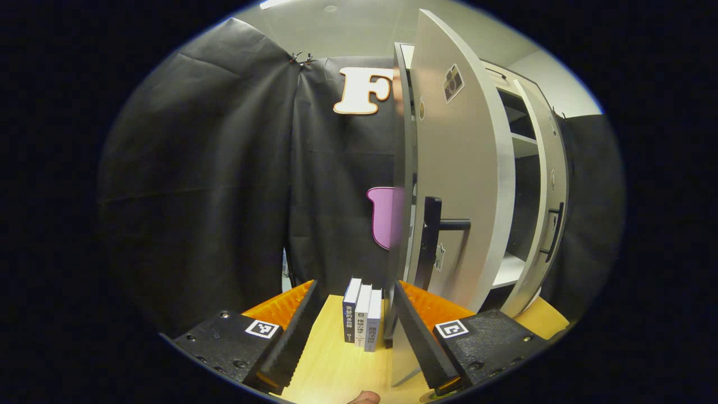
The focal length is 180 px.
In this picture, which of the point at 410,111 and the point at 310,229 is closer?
the point at 410,111

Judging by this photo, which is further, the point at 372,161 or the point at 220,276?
the point at 372,161

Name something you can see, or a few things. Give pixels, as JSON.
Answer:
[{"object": "wooden table", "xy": [331, 365]}]

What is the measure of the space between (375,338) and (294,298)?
19.43 inches

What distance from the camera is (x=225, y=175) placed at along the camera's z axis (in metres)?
0.354

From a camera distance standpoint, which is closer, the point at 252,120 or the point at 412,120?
the point at 412,120

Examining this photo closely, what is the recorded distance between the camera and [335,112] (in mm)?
654

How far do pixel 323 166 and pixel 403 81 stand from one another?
0.479 metres

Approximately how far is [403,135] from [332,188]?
427mm

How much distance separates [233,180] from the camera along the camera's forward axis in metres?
0.379

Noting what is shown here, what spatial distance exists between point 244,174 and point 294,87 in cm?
52.1

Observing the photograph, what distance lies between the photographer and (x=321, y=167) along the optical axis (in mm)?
690

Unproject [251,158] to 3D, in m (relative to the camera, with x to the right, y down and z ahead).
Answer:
(-0.310, -0.151, 0.438)

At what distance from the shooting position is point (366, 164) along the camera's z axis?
685 millimetres

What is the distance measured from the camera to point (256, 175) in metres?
0.470

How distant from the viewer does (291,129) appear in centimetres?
61.4

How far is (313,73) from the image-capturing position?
627mm

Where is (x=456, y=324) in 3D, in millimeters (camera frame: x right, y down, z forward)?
(50, 69, 62)
